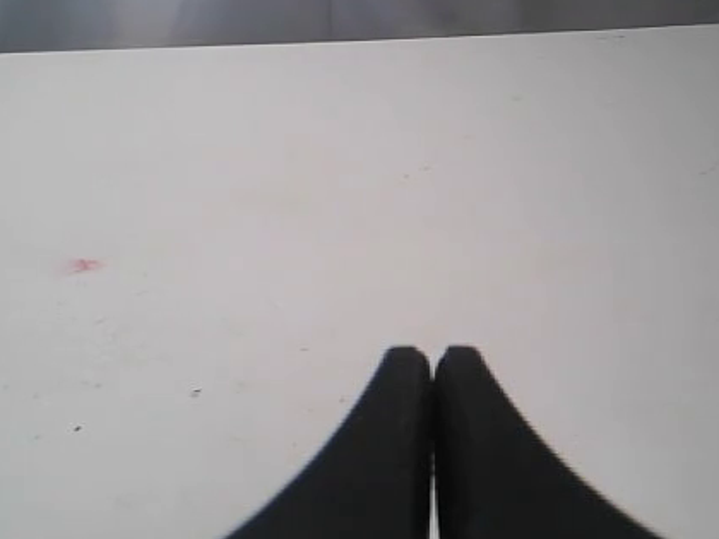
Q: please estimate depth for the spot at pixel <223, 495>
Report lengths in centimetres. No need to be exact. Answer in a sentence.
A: In camera coordinates, the spot at pixel <223, 495> has a depth of 33 cm.
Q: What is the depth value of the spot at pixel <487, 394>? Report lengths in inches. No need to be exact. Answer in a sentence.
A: From the lens, the spot at pixel <487, 394> is about 4 in away.
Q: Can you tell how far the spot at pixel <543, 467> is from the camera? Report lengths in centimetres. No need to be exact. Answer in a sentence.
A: The distance between the lens and the spot at pixel <543, 467> is 8 cm.
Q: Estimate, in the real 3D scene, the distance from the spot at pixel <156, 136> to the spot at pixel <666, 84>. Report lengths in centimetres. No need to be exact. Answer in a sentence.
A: From the spot at pixel <156, 136> to the spot at pixel <666, 84> it is 35 cm.
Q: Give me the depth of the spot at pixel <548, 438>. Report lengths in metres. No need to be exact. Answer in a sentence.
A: Relative to the camera, the spot at pixel <548, 438> sits at a depth of 0.34 m.
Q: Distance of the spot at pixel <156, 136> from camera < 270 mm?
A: no
